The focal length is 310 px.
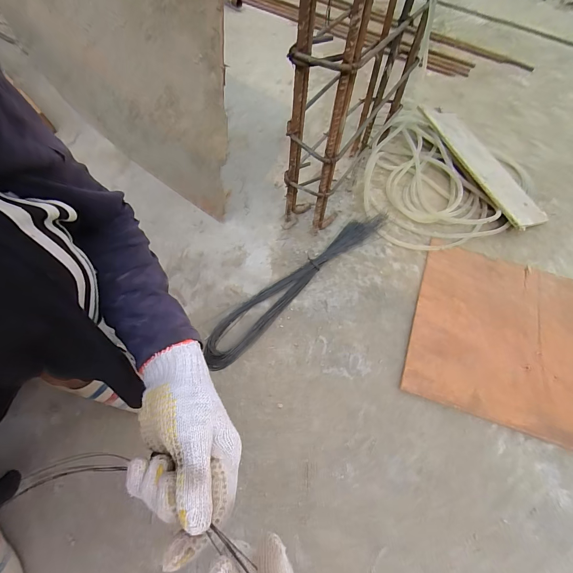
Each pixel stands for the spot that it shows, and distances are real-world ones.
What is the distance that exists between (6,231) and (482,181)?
2.557 ft

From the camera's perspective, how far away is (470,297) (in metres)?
0.593

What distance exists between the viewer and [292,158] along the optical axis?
20.16 inches

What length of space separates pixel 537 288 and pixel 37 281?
76.5 centimetres

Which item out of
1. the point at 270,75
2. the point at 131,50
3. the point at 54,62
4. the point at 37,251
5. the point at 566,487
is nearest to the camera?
the point at 37,251

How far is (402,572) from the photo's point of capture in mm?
407

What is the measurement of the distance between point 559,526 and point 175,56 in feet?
2.945

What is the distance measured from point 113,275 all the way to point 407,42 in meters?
0.644

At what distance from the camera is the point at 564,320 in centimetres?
57.6

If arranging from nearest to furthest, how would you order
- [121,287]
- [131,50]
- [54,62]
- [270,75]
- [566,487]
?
[121,287] < [566,487] < [131,50] < [54,62] < [270,75]

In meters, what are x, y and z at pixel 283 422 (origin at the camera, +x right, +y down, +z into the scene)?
(-0.005, 0.215, 0.488)

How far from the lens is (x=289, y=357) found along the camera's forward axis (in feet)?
1.773

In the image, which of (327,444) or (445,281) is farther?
(445,281)

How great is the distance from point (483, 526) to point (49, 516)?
595 mm

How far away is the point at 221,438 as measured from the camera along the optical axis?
25.2cm

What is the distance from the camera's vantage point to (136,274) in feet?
1.016

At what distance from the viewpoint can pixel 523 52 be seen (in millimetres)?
965

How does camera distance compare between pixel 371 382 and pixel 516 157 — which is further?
pixel 516 157

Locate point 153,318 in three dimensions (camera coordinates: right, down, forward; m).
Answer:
(-0.127, 0.031, 0.294)

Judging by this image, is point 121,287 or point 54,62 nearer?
point 121,287

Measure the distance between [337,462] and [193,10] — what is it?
2.238 ft

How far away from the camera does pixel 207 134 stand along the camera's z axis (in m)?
0.528

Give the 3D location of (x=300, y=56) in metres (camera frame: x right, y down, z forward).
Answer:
(0.016, -0.269, 0.362)
